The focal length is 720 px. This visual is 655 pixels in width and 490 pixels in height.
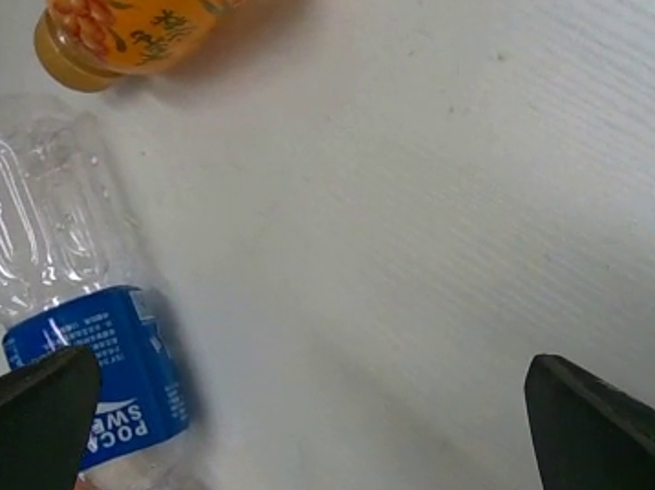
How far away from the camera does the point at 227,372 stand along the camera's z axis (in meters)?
0.323

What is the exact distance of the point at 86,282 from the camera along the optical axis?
1.065 feet

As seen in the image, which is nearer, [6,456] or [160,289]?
[6,456]

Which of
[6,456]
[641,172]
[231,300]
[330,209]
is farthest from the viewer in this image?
[231,300]

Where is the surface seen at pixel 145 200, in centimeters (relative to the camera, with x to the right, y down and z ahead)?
(-8.5, -2.1, 34.0)

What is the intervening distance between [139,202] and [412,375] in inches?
6.18

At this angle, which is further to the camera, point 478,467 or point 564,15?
point 478,467

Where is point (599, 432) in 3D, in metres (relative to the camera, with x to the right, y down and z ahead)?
(0.041, 0.029, 0.107)

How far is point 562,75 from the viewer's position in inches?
9.18

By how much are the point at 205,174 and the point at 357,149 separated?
77mm

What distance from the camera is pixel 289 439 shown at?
30.8 cm

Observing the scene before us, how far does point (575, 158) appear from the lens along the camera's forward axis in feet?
0.765

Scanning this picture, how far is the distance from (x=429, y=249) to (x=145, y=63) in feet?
0.426

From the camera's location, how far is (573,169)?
0.234m

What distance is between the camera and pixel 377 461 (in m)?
0.284

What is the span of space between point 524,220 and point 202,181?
0.145 metres

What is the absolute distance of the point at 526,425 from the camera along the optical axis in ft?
0.818

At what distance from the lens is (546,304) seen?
0.795 feet

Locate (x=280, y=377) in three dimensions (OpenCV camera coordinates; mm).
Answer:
(-20, 57, 307)

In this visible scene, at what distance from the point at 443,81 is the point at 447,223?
1.98 inches

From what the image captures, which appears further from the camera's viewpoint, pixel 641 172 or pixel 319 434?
pixel 319 434

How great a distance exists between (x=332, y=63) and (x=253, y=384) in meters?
0.141

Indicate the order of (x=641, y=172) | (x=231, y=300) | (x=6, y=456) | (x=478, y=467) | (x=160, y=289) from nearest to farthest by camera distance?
(x=6, y=456), (x=641, y=172), (x=478, y=467), (x=231, y=300), (x=160, y=289)
